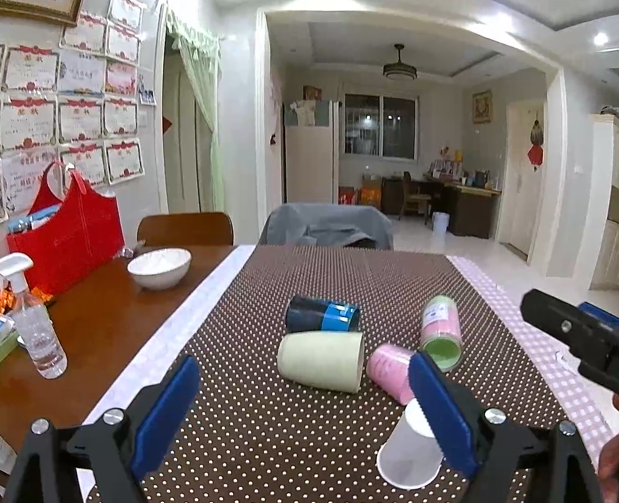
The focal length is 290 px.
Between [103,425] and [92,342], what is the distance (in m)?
0.515

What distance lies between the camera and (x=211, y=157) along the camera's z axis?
2215mm

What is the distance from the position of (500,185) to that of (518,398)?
4102 millimetres

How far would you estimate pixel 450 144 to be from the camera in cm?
458.5

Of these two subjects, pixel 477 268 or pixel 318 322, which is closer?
pixel 318 322

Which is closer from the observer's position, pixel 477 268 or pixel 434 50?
pixel 477 268

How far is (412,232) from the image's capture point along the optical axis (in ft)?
12.432

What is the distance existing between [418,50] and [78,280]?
4425 millimetres

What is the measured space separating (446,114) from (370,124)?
143.6 centimetres

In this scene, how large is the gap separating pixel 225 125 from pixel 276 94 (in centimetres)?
121.3

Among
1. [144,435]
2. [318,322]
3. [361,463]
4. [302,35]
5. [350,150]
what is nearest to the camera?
[144,435]

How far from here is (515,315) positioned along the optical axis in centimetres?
51.6

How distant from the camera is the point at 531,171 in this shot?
2904 mm

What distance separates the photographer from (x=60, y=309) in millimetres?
511

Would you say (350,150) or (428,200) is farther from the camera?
(350,150)

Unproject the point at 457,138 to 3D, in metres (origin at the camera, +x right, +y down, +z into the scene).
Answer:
(2.687, -2.113, 4.498)

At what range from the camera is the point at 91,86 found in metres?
0.789

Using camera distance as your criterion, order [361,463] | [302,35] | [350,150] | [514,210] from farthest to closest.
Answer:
[350,150], [514,210], [302,35], [361,463]

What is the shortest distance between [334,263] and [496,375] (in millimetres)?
507

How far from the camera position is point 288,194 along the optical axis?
4044mm

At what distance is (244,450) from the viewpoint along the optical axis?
255 mm

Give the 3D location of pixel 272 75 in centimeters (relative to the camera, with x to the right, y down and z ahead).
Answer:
(-40.0, -198.6, 279.3)

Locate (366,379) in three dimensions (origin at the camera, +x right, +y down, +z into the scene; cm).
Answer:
(8.1, 17.7, 37.2)
